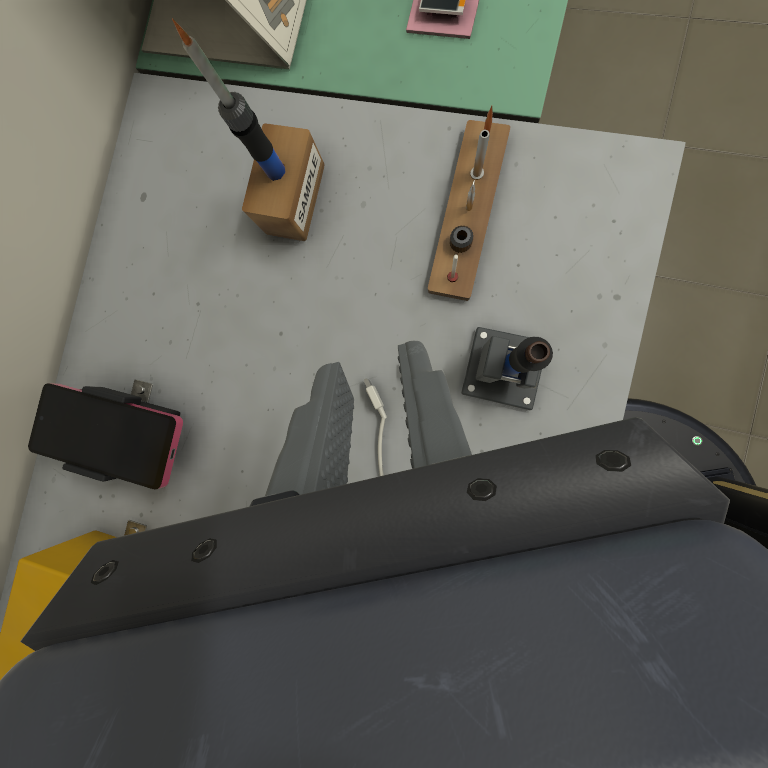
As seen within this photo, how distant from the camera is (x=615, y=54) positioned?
1146 millimetres

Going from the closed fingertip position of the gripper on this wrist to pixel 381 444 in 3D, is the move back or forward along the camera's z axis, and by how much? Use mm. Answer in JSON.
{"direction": "forward", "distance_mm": 217}

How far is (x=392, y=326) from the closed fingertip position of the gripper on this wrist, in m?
0.24

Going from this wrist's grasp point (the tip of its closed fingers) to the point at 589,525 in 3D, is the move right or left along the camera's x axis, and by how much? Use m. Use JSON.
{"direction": "right", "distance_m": 0.032}

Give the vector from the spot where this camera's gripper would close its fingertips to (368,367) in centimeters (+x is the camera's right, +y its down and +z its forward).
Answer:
(-1.3, -1.3, 23.1)

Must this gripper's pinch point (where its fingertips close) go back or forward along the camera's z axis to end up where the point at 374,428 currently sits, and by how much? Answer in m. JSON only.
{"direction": "forward", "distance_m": 0.227}

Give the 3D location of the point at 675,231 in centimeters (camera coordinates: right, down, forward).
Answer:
(87.5, -45.8, 109.8)

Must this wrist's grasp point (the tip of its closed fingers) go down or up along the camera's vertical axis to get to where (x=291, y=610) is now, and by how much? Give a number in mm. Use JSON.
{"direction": "down", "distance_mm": 36}

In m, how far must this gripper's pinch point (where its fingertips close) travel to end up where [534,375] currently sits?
0.20

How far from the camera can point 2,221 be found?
14.21 inches

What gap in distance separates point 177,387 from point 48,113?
0.31 metres

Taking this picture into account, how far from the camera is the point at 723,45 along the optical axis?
1106 mm

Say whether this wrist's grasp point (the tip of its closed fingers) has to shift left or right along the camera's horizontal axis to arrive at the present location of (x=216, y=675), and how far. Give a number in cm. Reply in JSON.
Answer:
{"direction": "left", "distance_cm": 1.7}

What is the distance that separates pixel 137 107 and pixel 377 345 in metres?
0.41

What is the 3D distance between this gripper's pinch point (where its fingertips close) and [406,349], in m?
0.02

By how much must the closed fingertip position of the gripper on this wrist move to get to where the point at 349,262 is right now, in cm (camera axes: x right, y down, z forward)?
(-3.3, -12.6, 23.9)

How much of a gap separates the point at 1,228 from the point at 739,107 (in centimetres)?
174.6

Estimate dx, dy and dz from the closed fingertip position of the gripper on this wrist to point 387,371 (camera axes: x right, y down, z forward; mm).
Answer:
(7, -8, 228)

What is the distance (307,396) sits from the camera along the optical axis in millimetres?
394

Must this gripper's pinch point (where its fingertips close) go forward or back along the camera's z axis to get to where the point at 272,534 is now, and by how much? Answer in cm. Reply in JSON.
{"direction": "back", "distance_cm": 9.1}
